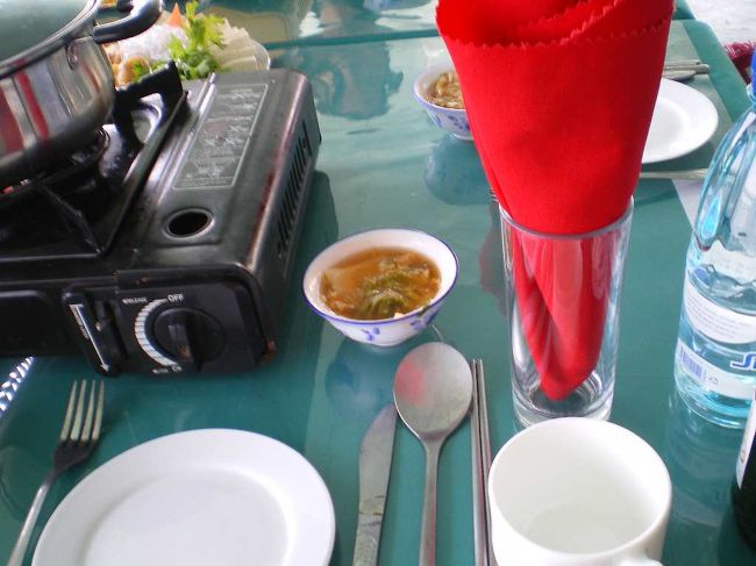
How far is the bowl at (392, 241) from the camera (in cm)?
57.5
